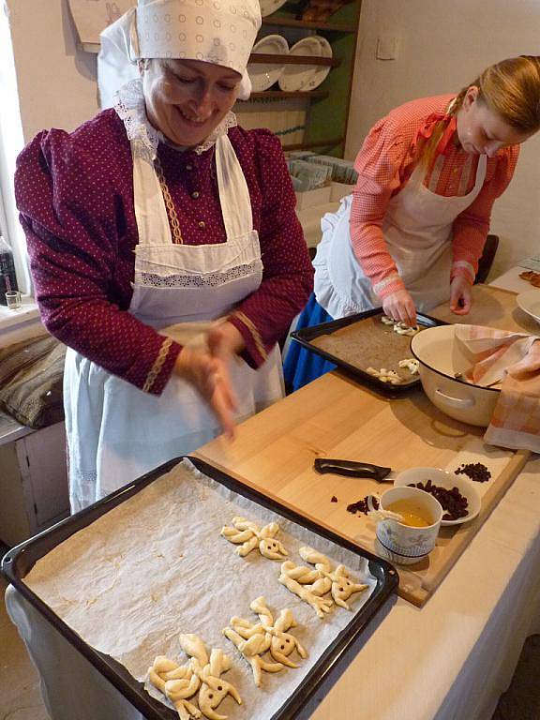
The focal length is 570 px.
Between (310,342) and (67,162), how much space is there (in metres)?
0.69

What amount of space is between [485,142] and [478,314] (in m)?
0.50

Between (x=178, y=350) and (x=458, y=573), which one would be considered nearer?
(x=458, y=573)

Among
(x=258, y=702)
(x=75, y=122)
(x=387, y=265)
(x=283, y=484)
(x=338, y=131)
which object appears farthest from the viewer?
(x=338, y=131)

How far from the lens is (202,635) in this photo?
687 mm

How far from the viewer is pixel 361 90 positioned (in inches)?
119

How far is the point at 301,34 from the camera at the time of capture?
2875 millimetres

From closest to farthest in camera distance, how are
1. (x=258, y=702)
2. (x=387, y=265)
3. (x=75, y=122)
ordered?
1. (x=258, y=702)
2. (x=387, y=265)
3. (x=75, y=122)

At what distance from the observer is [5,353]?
177 cm

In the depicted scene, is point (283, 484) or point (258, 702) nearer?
point (258, 702)

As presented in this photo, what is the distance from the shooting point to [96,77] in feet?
5.64

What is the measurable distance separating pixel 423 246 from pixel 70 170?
1084 millimetres

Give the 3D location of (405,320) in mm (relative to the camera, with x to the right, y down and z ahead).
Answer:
(333, -98, 1396)

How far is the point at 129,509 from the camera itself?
0.85m

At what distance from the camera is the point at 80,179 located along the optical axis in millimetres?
879

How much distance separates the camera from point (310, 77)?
287 centimetres

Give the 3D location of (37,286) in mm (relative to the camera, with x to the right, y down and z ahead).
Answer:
(-376, -119, 916)

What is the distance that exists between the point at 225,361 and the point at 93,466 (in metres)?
0.40

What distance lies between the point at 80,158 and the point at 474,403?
79 centimetres

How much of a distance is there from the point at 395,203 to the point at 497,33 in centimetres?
156

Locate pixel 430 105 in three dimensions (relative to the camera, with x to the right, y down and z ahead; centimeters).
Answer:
(40, -63, 141)

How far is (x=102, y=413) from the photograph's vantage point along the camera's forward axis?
1.14m
